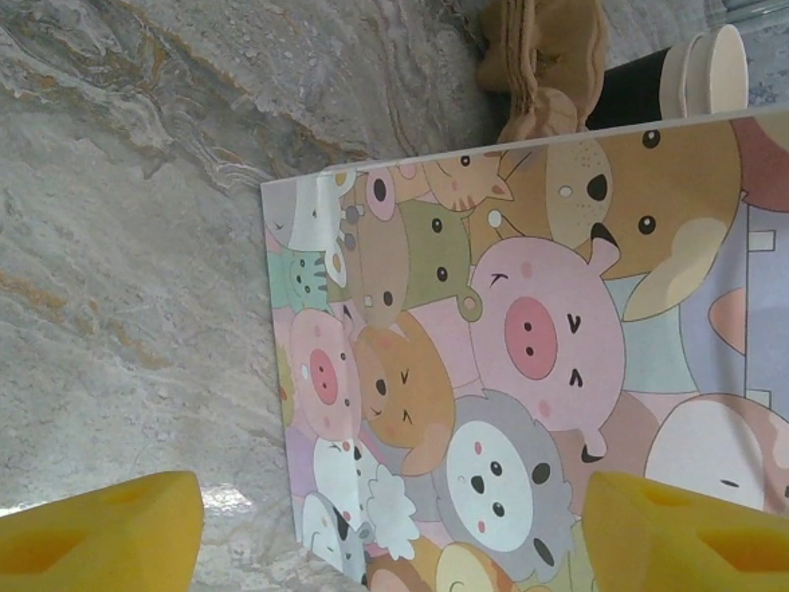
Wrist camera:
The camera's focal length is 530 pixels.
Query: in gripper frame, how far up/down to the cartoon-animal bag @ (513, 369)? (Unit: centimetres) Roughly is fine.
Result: 3 centimetres down
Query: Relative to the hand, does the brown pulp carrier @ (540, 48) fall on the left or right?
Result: Right
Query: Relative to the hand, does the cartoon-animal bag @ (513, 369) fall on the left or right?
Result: Right
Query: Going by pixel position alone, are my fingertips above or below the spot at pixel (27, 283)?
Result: Below
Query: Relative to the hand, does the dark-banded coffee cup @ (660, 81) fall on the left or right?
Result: Right
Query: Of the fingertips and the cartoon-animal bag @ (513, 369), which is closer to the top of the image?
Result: The cartoon-animal bag @ (513, 369)
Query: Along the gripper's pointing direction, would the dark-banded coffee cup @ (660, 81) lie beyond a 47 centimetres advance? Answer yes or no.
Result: No
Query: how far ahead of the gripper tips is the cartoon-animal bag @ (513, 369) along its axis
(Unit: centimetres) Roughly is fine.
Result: About 9 centimetres
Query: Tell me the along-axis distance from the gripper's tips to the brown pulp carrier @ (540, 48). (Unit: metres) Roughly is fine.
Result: About 0.39 metres
